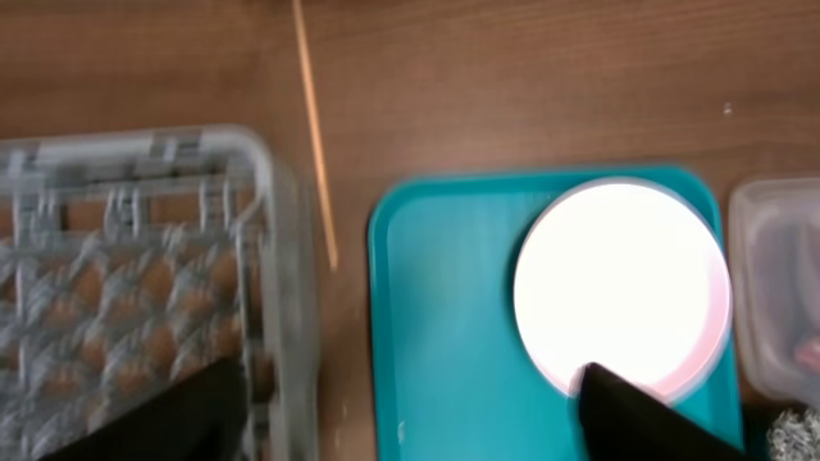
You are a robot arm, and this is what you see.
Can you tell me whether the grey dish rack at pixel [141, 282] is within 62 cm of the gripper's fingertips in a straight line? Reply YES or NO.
YES.
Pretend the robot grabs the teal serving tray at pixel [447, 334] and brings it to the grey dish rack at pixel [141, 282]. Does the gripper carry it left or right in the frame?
Left.
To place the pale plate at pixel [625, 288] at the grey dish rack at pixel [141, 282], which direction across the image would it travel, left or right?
Left.
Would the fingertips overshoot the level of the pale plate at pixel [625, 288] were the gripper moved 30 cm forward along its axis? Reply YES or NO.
YES.
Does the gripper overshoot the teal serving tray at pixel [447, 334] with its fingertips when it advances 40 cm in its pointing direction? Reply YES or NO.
YES.
